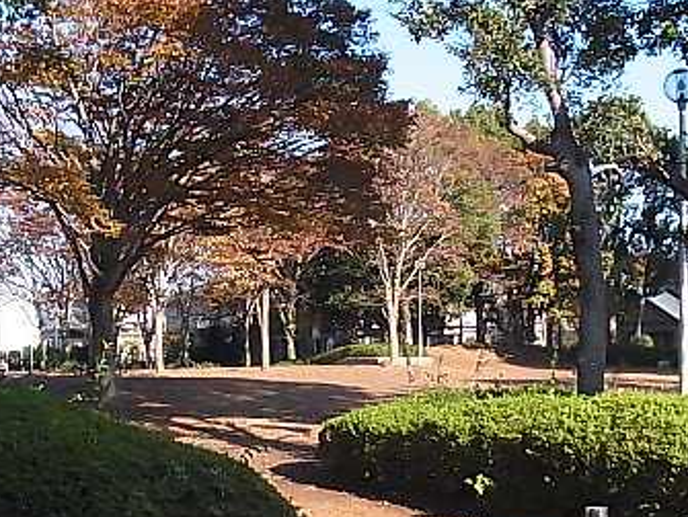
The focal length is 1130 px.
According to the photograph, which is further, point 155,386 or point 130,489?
point 155,386

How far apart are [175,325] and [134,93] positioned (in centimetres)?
5398

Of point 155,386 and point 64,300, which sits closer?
point 155,386

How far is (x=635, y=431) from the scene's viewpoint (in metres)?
8.74

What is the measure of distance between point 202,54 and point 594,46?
5959 millimetres

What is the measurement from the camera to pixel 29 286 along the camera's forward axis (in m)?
53.3

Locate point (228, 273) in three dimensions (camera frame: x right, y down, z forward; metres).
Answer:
(-4.26, 0.57, 41.66)

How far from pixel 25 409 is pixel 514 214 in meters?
38.0

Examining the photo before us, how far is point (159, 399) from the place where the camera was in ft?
85.0

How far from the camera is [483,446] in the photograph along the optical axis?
1023cm

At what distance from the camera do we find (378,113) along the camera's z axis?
704 inches

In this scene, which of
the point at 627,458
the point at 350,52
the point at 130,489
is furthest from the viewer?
the point at 350,52

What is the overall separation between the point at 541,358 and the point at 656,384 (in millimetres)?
15990

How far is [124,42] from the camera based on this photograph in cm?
1728

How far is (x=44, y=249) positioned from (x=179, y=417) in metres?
22.5

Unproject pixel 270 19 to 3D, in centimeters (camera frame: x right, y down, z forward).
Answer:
(-114, -367, 1735)

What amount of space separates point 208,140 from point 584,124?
6406mm

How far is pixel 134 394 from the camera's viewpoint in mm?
27453

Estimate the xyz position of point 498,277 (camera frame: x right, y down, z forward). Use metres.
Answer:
(6.82, 0.87, 50.00)

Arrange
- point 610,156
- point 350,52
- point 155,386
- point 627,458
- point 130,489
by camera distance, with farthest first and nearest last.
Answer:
point 155,386, point 350,52, point 610,156, point 627,458, point 130,489

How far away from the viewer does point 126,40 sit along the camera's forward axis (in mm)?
17270

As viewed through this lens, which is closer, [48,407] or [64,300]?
[48,407]

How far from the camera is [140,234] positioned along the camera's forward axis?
68.8ft
